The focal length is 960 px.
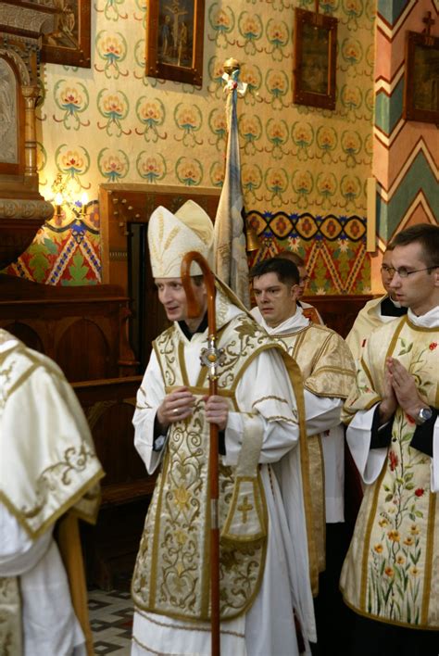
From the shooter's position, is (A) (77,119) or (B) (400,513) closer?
(B) (400,513)

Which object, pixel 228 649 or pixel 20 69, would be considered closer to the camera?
pixel 228 649

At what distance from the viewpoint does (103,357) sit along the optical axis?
7.16 metres

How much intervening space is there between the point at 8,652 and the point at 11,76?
4.63 metres

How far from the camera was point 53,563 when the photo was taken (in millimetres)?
2324

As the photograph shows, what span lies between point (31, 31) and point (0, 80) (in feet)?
1.26

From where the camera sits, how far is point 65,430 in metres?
2.27

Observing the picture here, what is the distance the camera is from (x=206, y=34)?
26.1ft

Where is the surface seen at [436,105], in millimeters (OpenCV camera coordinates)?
(2189, -2245, 9711)

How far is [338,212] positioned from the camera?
365 inches

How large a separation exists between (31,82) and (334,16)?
389cm

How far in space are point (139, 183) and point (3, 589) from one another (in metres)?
5.48

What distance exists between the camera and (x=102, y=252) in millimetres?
7312

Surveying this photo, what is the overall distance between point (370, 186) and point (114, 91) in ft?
10.2

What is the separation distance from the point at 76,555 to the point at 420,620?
5.09 feet

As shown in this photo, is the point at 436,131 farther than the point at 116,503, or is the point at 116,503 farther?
the point at 436,131

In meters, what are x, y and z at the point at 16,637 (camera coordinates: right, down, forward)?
(-0.48, 0.73, 2.27)

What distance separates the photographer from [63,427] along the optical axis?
2.27m

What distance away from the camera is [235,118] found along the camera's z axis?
23.2 feet

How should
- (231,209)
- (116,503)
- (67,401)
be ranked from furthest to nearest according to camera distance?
(231,209) > (116,503) > (67,401)

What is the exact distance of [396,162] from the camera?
30.9 feet

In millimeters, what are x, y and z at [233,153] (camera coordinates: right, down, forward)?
(107, -1302, 7184)

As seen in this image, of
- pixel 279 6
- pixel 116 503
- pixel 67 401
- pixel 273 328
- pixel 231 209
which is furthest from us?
pixel 279 6
